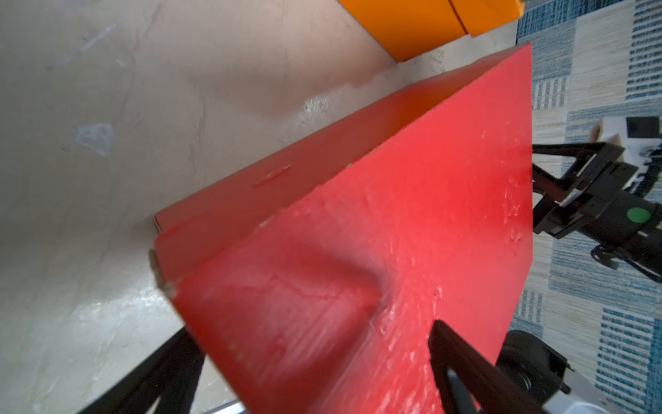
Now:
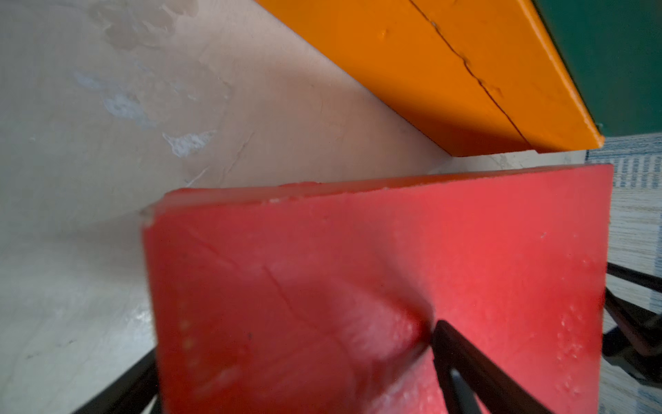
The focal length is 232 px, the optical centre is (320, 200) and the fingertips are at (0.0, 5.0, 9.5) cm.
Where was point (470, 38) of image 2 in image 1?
out of view
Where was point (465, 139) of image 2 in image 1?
[406, 40]
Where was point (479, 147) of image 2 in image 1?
[419, 46]
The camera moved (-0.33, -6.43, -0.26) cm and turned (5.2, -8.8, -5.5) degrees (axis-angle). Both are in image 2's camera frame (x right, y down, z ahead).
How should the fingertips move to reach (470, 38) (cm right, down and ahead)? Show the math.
In image 1: out of view, so can't triangulate
Depth by eye ≈ 13.8 cm
Right of the camera ≈ 9.0 cm
Down from the camera ≈ -9.1 cm
From the fingertips = (right, down, depth) - fingertips = (9.0, -9.1, 13.8) - (0.0, 5.0, 9.5) = (9.0, -14.1, 4.3) cm
Would closing now pinch that exact spot? no
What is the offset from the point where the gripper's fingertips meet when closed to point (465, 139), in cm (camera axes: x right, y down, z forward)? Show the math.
In image 1: (406, 40)
Lens distortion: small, but non-square pixels can throw off triangulation
Depth by eye ≈ 23.3 cm
Right of the camera ≈ 14.6 cm
Down from the camera ≈ -5.7 cm
From the fingertips = (right, down, depth) - fingertips = (14.6, -5.7, 23.3) - (0.0, 5.0, 9.5) = (14.6, -10.7, 13.8) cm
Would closing now pinch that exact spot? no
